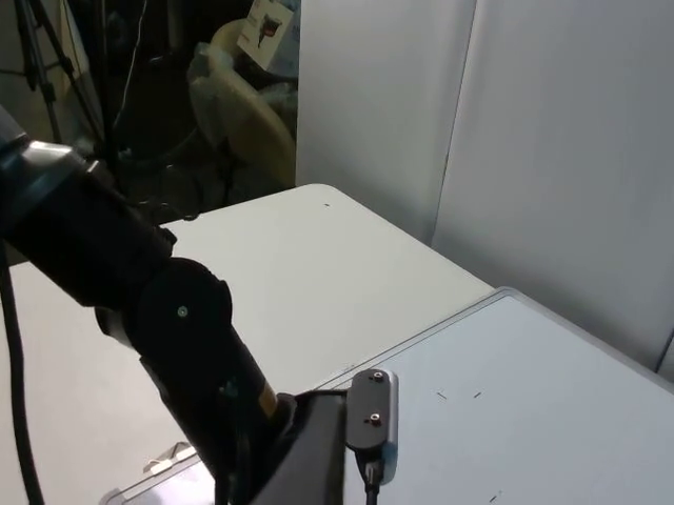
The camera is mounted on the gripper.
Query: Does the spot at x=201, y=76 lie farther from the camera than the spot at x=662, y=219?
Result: yep
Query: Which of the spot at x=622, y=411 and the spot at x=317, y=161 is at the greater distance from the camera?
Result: the spot at x=317, y=161
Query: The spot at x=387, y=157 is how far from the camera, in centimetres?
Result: 107.5 centimetres
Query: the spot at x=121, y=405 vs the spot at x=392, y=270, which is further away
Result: the spot at x=392, y=270
